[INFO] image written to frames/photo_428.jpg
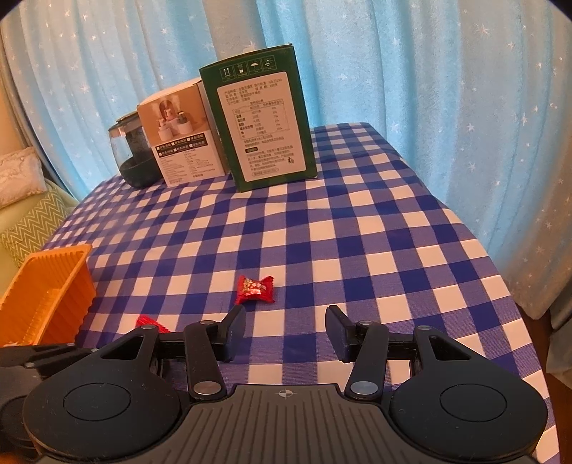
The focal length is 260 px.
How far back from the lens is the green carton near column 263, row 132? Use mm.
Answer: 348
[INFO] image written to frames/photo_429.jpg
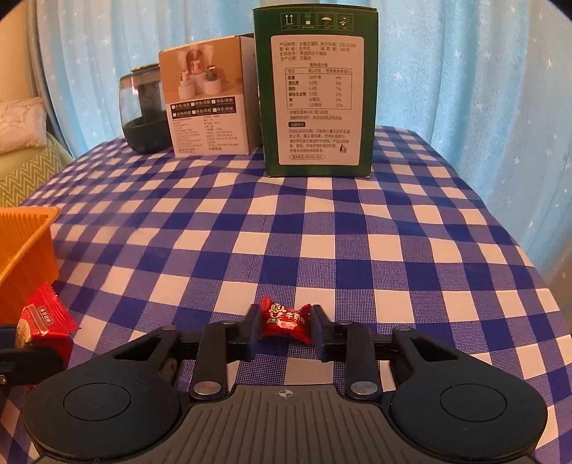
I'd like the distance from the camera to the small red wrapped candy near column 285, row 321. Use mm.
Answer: 150
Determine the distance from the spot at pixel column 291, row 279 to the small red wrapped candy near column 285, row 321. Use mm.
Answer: 49
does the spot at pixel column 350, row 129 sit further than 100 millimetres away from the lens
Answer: Yes
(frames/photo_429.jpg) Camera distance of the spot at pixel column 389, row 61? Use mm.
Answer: 412
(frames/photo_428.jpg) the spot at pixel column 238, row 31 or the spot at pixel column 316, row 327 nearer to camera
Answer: spot at pixel column 316, row 327
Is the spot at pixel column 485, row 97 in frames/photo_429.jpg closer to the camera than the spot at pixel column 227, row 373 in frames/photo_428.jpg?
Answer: No
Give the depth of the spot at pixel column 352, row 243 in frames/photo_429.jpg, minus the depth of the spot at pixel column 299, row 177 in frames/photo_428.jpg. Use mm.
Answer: -177
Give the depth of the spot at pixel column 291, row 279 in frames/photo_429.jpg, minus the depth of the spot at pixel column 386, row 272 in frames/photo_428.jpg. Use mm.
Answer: -52
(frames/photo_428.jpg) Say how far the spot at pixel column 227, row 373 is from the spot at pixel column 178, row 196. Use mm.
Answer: 345
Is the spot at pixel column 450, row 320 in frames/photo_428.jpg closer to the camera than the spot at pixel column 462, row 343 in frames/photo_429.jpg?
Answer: No
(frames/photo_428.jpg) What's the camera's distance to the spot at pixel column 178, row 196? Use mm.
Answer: 449
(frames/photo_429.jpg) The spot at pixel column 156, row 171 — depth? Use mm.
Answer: 363
